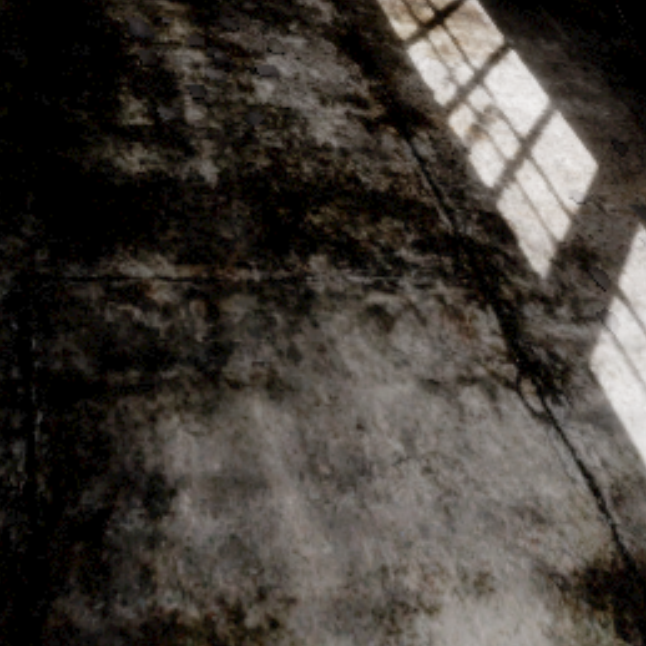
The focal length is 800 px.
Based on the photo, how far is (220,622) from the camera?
11.4 ft

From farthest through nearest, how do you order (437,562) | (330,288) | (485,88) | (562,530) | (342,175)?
(485,88)
(342,175)
(330,288)
(562,530)
(437,562)

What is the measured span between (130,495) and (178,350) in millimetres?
787

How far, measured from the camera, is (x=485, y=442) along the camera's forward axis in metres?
4.55

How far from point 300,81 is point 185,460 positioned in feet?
10.9

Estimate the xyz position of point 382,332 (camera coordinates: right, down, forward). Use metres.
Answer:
(0.32, 0.02, 4.73)

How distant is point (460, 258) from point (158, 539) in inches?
109

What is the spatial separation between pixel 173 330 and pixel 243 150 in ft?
5.22

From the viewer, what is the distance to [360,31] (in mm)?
6759

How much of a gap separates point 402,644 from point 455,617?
0.30m

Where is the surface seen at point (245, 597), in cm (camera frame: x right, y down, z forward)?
(-34, 108, 358)

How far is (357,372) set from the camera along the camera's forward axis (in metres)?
4.49

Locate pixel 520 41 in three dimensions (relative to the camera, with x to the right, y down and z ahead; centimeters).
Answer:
(194, -281, 774)

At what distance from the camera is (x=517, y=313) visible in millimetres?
5270

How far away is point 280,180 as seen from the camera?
17.0 feet

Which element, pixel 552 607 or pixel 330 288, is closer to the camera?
pixel 552 607

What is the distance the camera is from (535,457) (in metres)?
4.63

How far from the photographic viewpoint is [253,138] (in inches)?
210

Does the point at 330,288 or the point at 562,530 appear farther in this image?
the point at 330,288

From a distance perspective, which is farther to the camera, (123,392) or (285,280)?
(285,280)

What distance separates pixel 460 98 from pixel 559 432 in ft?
10.1

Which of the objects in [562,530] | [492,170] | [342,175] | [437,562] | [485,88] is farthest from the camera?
[485,88]

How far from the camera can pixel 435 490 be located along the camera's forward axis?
14.0 ft
